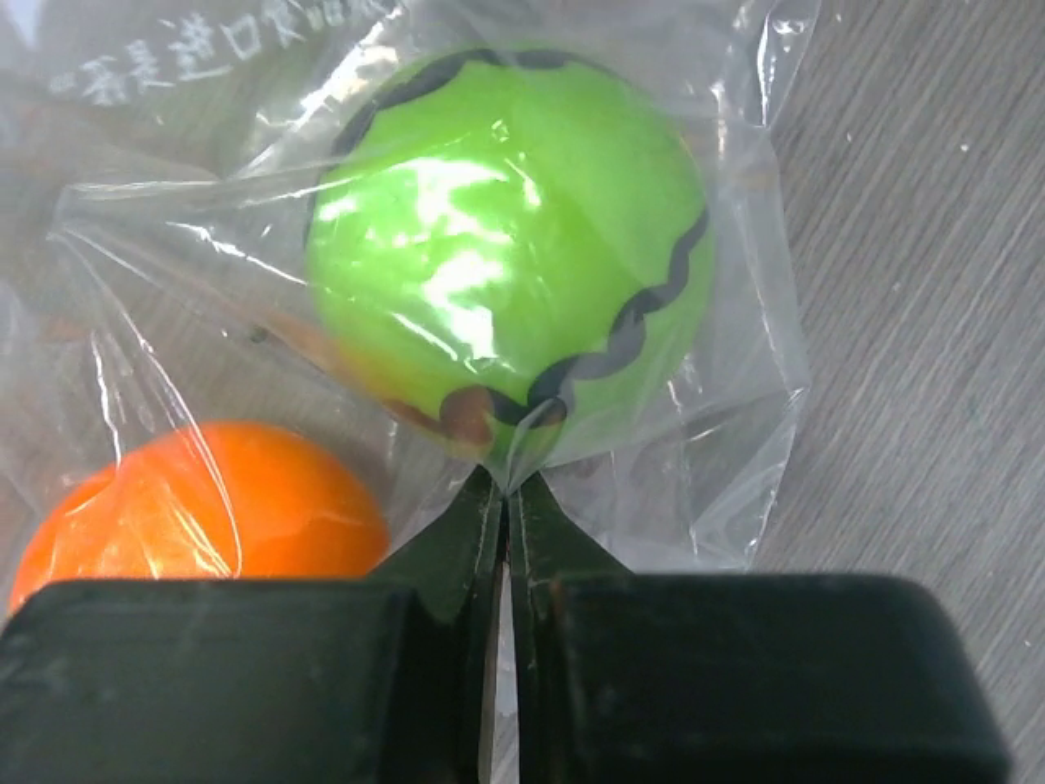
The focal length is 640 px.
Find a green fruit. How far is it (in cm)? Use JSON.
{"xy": [510, 237], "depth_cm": 10.4}
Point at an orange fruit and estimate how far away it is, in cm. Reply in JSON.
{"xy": [222, 498], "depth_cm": 12.5}
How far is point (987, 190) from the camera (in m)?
0.187
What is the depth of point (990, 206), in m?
0.187
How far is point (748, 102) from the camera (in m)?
0.179
